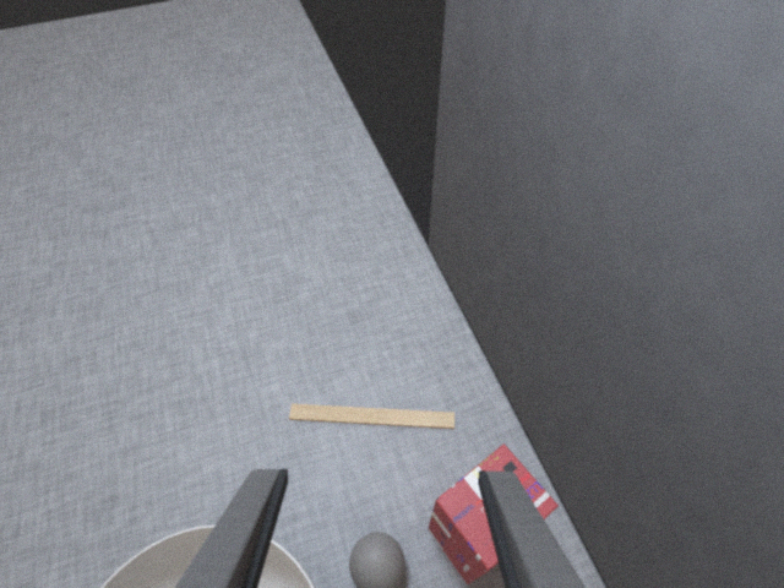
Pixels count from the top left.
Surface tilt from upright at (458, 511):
90 deg
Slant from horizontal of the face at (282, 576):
55 deg
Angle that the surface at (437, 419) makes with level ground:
1 deg
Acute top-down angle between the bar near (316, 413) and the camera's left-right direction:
4 deg
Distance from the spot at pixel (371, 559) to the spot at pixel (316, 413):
124 mm
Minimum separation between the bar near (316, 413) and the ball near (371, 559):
83 mm
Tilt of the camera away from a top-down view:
35 deg
